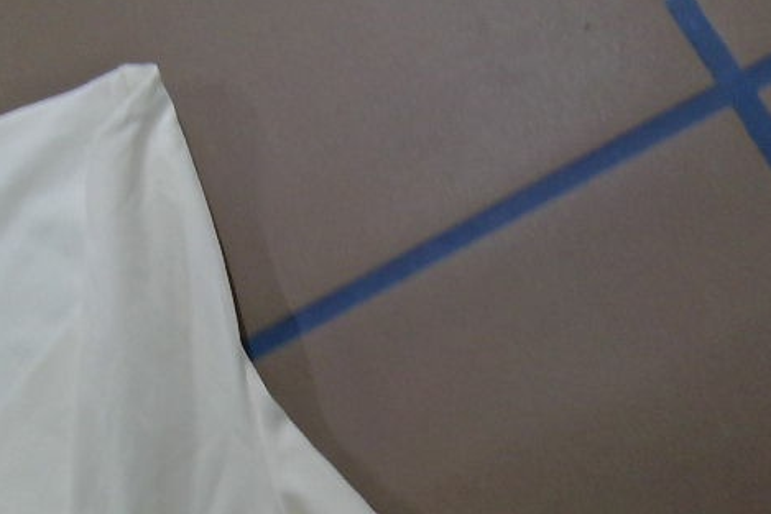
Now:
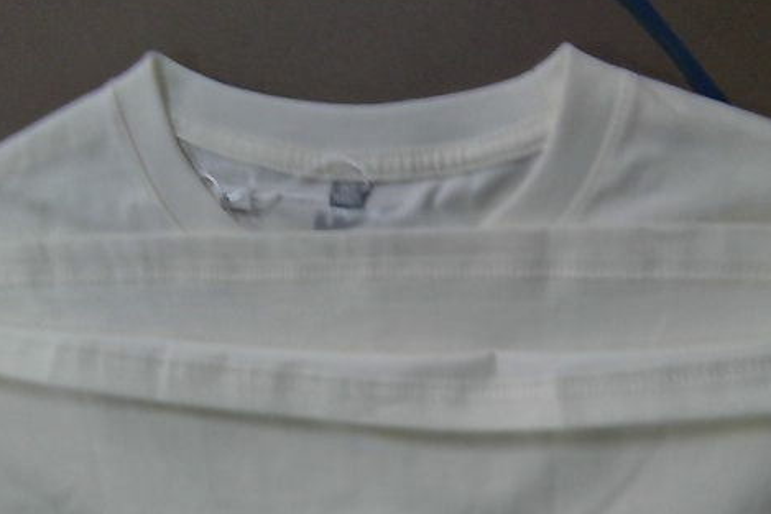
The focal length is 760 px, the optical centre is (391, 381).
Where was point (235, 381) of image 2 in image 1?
out of view
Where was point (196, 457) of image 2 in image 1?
out of view
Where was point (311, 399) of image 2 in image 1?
out of view
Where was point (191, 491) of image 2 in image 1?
out of view
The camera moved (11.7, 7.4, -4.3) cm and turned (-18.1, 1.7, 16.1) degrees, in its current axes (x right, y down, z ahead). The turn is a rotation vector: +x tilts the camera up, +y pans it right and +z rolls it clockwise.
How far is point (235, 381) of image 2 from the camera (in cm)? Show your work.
Same point in image 1: out of view, so can't triangulate
Estimated depth ≈ 33.3 cm
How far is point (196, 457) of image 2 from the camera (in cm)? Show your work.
Same point in image 1: out of view, so can't triangulate
Estimated depth ≈ 34.4 cm
